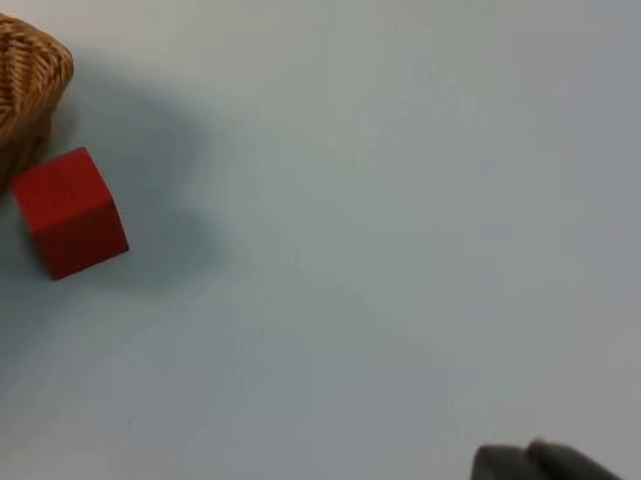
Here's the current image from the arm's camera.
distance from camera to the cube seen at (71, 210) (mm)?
448
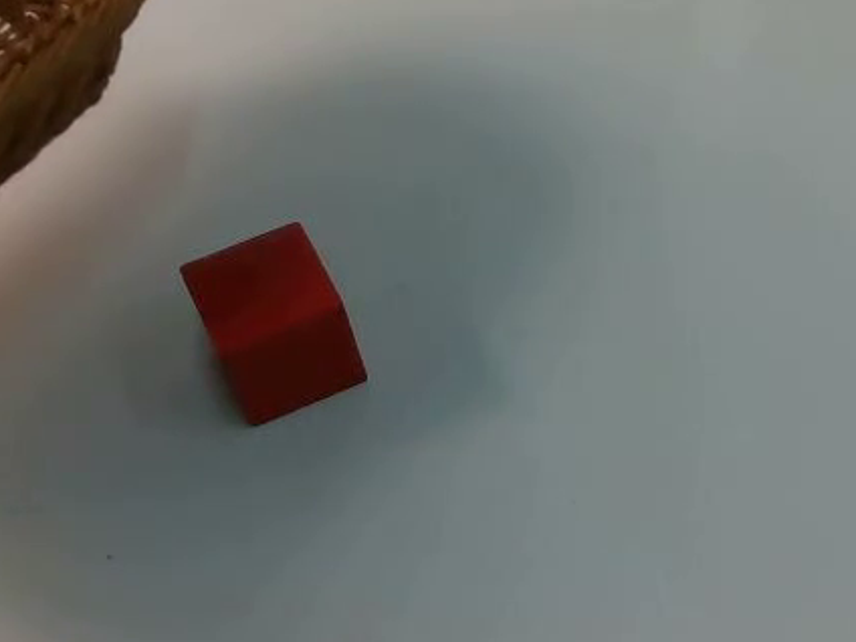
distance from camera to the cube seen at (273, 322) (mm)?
447
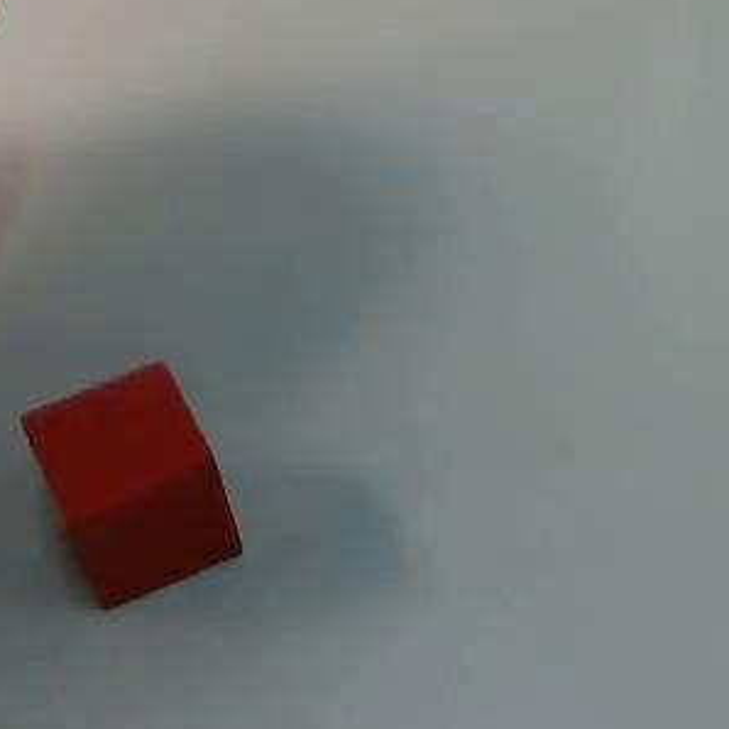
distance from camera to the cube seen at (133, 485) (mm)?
450
